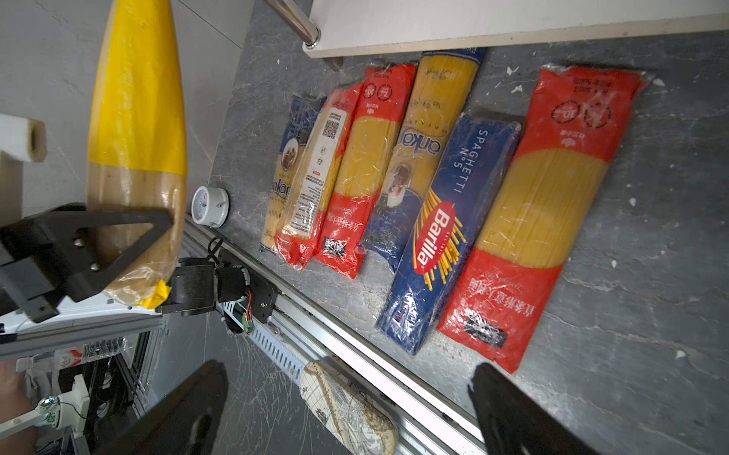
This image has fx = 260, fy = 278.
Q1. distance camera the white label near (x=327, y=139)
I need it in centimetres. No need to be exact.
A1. 38 centimetres

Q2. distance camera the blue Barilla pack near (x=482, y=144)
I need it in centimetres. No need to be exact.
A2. 28 centimetres

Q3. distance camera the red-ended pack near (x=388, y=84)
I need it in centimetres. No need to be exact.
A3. 35 centimetres

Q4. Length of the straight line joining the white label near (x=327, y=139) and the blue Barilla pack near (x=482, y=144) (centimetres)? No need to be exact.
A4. 21 centimetres

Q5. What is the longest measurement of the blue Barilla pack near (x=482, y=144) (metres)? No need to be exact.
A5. 0.26 metres

